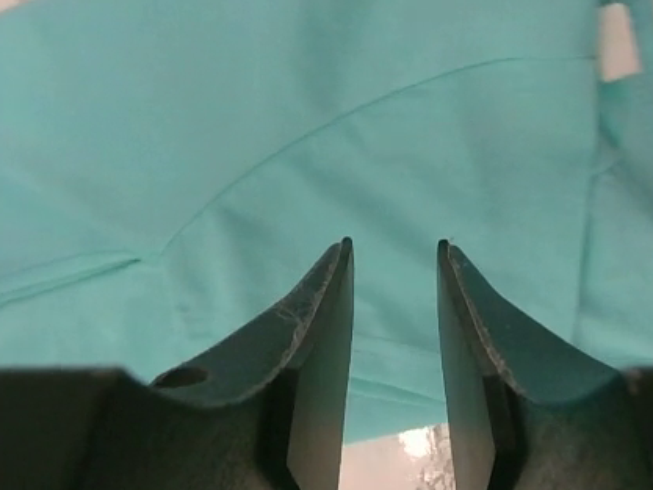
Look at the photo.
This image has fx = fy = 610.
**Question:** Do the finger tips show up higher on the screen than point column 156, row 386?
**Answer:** Yes.

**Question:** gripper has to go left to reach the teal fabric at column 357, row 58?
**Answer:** Yes

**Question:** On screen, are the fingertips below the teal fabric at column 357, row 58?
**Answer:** Yes.

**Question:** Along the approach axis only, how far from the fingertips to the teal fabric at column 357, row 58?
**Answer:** 4.4 in in the pointing direction.

